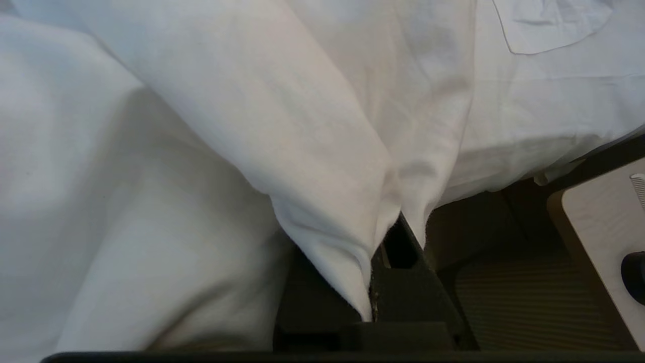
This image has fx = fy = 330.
The difference in camera distance, pixel 608,170 minus pixel 603,27, is 4.9 cm.
From pixel 585,200 to pixel 603,27 it is 17.6 cm.
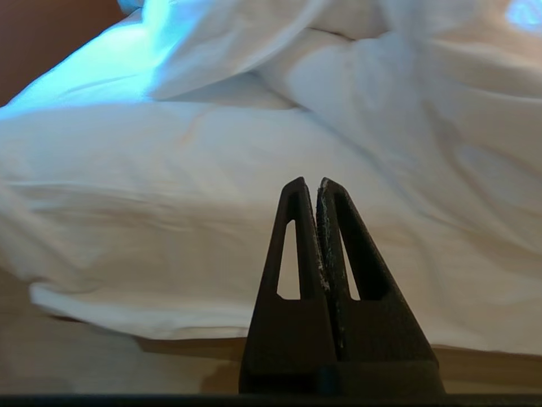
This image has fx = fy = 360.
The difference in camera distance, pixel 517,282 minus pixel 517,120, is 16.1 cm.
From pixel 517,282 to pixel 517,120 it is 25.4 cm.
